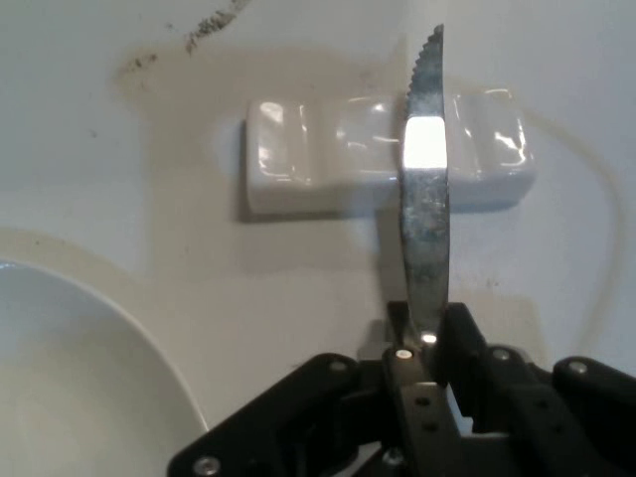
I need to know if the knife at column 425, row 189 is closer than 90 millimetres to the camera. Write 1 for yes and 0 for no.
0
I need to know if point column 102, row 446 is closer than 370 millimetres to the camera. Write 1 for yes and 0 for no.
1
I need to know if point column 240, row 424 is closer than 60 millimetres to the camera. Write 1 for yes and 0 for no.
0
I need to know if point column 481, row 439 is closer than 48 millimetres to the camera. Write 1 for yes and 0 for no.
0
